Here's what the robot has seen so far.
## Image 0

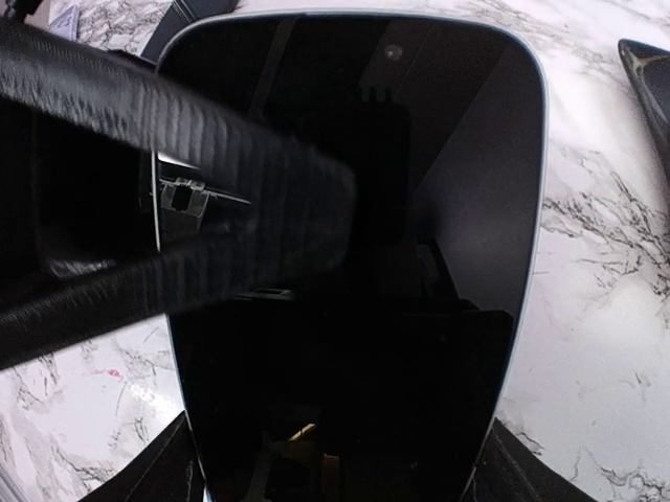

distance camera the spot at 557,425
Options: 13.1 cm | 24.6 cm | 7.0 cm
13.1 cm
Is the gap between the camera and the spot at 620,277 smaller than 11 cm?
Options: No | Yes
No
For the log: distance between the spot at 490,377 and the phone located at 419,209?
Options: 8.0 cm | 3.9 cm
3.9 cm
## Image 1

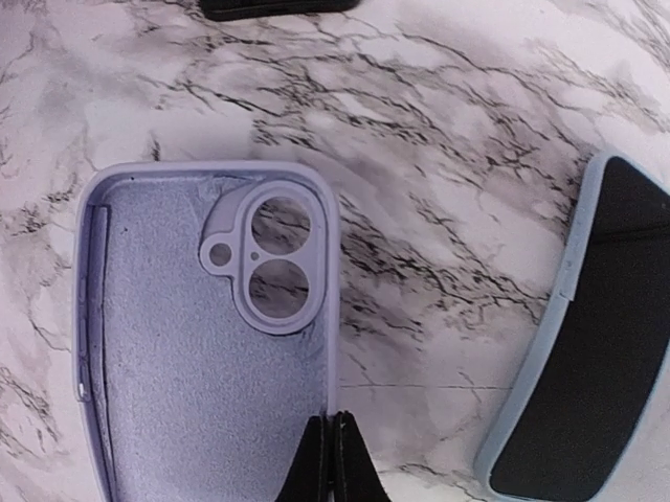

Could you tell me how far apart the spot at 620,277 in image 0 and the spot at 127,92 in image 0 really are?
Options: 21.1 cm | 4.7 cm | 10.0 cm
21.1 cm
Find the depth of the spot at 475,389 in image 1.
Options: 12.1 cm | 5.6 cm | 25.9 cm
12.1 cm
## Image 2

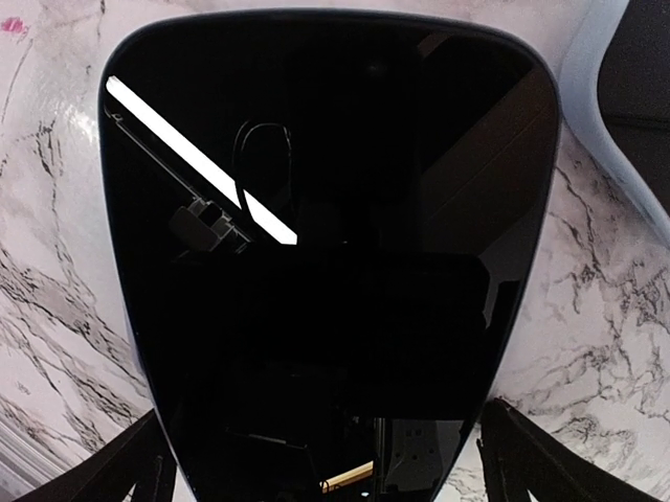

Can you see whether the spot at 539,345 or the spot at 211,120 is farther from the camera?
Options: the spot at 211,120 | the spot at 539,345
the spot at 539,345
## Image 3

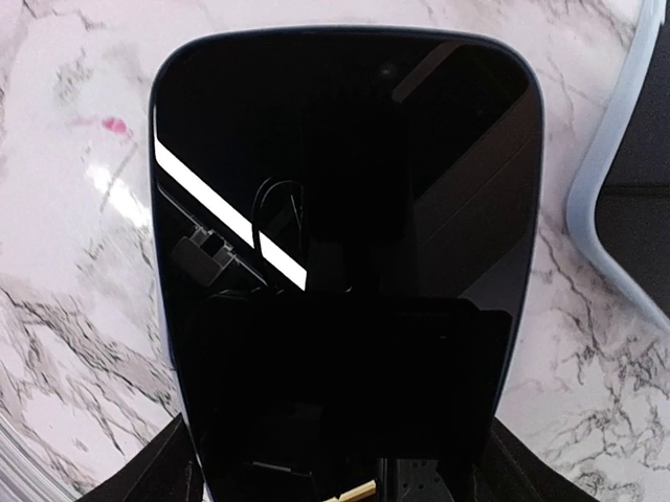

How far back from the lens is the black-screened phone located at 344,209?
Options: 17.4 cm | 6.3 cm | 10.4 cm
6.3 cm
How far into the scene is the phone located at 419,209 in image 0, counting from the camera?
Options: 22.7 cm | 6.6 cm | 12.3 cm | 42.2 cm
6.6 cm
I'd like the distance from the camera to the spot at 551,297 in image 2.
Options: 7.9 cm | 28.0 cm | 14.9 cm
7.9 cm
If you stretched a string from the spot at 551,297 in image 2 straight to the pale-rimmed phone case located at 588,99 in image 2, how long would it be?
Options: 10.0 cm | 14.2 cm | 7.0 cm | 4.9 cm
4.9 cm
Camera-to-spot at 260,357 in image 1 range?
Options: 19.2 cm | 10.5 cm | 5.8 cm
10.5 cm
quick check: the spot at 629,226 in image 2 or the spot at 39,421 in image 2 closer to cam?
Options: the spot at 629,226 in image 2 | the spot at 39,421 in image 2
the spot at 629,226 in image 2
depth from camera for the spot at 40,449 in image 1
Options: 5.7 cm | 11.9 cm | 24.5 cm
11.9 cm
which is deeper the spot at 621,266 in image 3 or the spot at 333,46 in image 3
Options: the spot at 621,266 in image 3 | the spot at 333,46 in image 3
the spot at 621,266 in image 3
